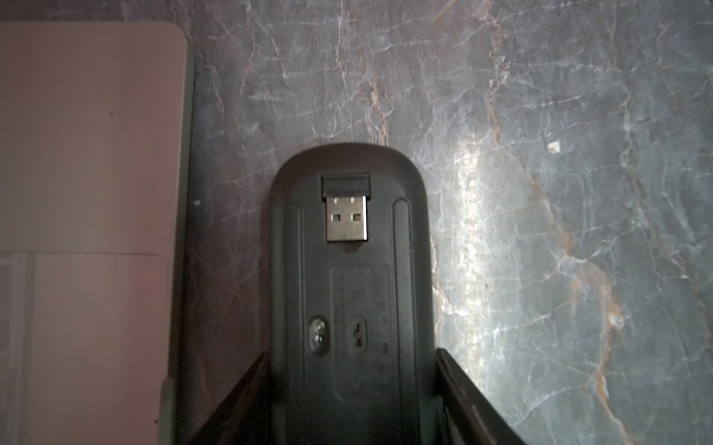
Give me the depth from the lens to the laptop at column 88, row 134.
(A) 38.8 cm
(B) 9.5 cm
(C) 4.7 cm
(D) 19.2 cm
(B)
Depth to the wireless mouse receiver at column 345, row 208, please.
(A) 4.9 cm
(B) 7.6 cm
(B)
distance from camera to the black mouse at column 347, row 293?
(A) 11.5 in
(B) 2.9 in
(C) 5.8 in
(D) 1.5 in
(B)
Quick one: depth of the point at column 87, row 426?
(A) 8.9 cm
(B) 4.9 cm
(A)
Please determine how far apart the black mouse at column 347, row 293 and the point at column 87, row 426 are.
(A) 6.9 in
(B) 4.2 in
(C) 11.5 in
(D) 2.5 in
(B)
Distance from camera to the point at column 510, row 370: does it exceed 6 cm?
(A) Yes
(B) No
(A)
